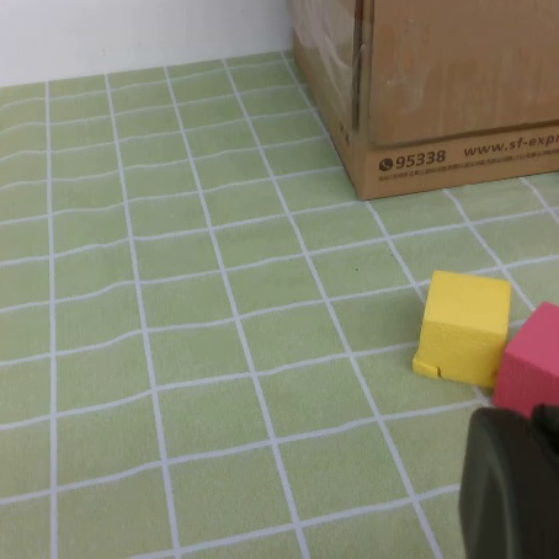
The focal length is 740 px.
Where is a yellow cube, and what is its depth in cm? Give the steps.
Pixel: (468, 307)
Edge pixels: (455, 379), (472, 276)
Size in the image = sqrt((472 - 455)**2 + (379 - 276)**2) = 104 px
Actual size ~ 5.0 cm
Distance = focal length * actual size / size in the image = 740 * 5.0 / 104 = 35.6 cm
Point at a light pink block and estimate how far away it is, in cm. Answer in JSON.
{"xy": [558, 361], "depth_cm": 31.2}
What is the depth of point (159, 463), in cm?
33.3
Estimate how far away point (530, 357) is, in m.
0.316
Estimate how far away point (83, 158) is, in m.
0.537
